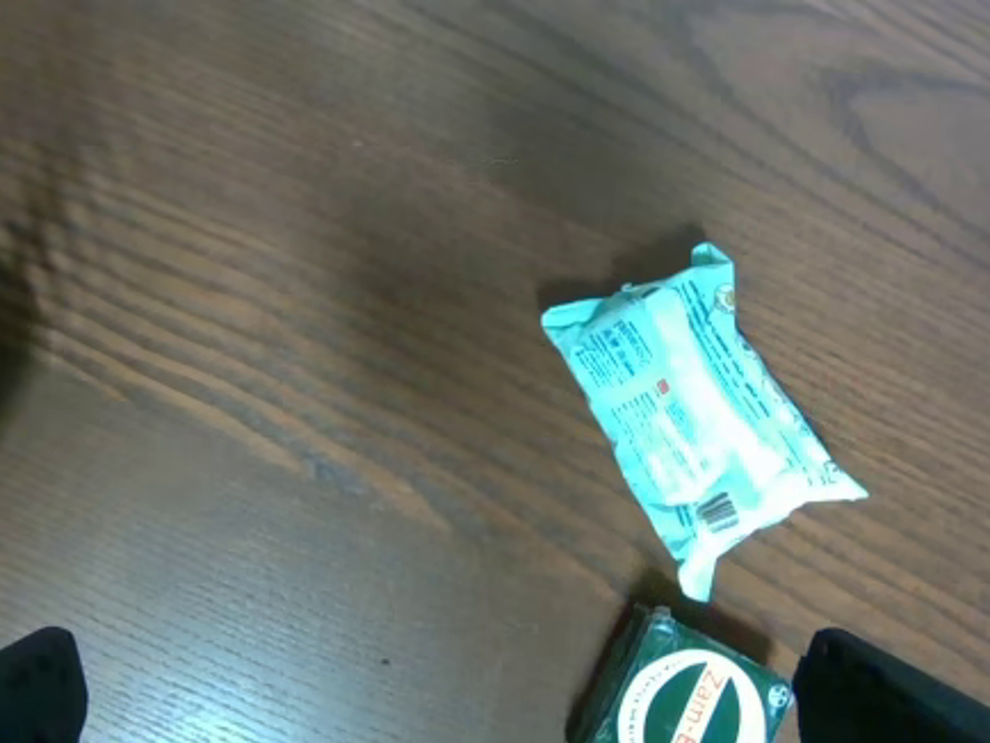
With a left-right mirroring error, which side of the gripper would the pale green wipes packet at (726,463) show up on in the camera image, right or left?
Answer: left
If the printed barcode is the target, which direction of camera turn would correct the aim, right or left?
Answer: right
